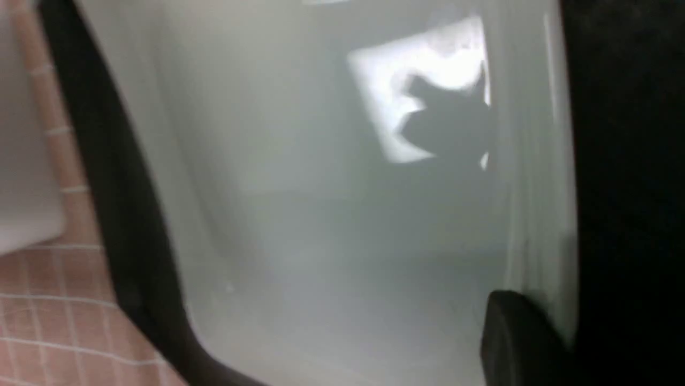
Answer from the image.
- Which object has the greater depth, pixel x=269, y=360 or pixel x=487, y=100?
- Pixel x=269, y=360
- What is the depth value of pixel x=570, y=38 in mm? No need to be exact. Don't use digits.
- One hundred seventy-six millimetres
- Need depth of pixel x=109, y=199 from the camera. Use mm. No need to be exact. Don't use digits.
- Two hundred eighty-two millimetres
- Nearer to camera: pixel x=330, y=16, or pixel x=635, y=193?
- Pixel x=635, y=193
